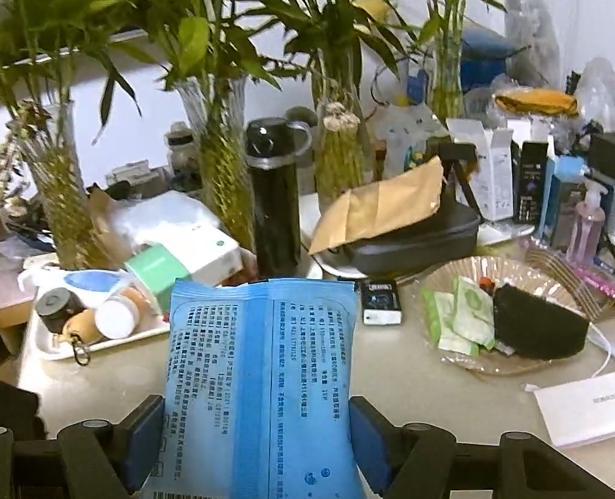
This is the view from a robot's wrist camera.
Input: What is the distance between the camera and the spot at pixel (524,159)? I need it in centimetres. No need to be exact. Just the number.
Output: 69
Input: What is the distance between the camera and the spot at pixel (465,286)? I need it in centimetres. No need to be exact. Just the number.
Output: 54
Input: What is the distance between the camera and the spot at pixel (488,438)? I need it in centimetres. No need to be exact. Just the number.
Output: 40
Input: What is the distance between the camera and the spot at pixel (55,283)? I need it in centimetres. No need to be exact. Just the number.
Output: 60
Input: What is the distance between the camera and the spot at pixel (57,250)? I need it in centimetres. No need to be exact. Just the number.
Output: 63
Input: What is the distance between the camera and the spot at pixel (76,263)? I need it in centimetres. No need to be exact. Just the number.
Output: 64
